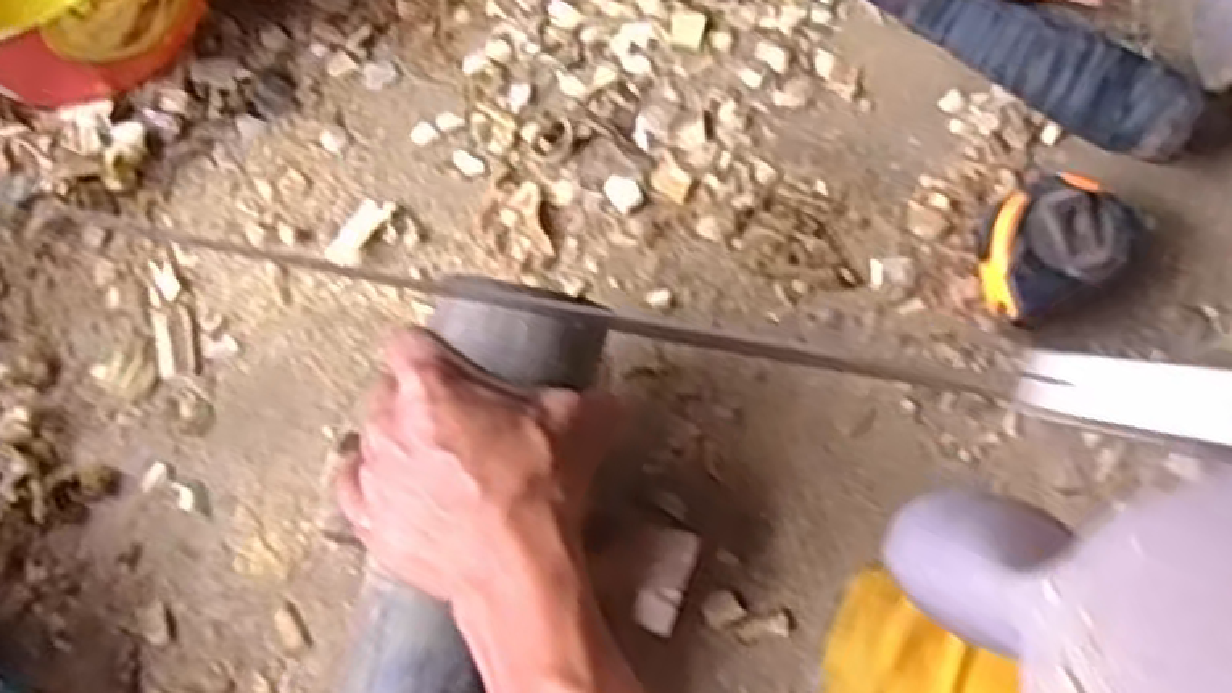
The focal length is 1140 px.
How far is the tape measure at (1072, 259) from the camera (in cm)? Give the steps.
Edge pixels: (979, 250), (1145, 250)
Real size ≈ 7.8 cm
Size in the image = 1145 − 979 = 166 px
Depth = focal length × real size ÷ size in the image = 1140 × 7.8 ÷ 166 = 53.6 cm
